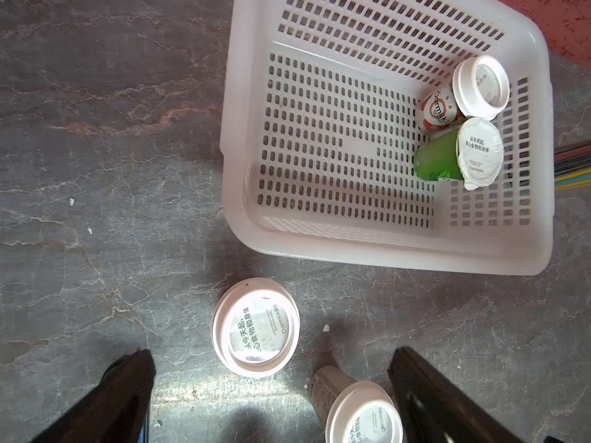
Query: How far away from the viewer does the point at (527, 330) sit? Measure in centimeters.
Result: Roughly 43.6 cm from the viewpoint.
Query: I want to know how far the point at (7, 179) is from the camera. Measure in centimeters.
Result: It's about 19.2 cm away.
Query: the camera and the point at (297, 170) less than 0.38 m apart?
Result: Yep
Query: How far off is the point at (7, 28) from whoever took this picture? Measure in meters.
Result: Close to 0.198 m.
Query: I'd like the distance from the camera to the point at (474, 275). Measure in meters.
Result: The camera is 0.399 m from the point at (474, 275).
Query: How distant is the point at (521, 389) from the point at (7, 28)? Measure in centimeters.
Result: Roughly 76.2 cm.
